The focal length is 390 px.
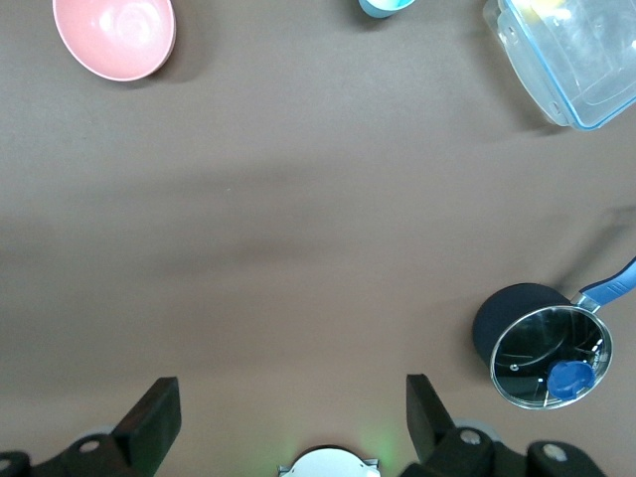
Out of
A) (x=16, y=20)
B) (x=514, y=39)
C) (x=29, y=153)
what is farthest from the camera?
(x=29, y=153)

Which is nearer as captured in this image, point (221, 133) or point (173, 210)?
point (221, 133)

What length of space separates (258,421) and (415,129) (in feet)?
1.829

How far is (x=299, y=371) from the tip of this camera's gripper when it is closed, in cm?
51.3

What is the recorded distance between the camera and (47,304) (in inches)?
23.98

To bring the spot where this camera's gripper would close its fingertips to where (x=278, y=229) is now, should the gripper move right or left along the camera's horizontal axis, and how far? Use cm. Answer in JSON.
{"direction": "left", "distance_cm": 5.1}

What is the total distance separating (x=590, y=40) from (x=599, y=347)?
424 millimetres

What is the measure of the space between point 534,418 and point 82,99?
887 mm

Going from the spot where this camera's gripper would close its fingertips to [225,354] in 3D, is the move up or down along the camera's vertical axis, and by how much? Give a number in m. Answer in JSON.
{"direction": "down", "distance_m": 0.131}

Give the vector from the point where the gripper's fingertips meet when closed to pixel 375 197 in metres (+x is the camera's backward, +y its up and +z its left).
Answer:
(-0.393, 0.122, -0.090)

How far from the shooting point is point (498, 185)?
55.2 cm

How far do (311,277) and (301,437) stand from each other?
31.9 centimetres

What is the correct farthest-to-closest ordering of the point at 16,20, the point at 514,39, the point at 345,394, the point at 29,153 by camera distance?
the point at 345,394
the point at 29,153
the point at 16,20
the point at 514,39

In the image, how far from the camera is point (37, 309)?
2.006 feet

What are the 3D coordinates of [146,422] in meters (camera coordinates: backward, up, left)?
(-0.120, -0.058, 0.055)

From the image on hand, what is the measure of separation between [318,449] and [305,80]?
61.9 centimetres

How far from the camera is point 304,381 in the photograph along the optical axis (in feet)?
2.156

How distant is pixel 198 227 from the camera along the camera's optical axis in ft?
1.868

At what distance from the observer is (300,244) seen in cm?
57.9

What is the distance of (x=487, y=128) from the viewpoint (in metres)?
0.527

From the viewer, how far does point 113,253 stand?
0.583 meters

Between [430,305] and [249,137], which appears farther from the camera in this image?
[430,305]

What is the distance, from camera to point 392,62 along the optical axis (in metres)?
0.501

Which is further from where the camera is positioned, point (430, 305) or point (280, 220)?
point (430, 305)

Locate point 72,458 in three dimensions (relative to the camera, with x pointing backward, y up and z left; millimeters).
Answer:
(-98, -56, 64)

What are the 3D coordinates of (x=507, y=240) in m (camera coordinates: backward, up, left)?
(-0.579, -0.001, -0.282)

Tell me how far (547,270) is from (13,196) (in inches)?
31.78
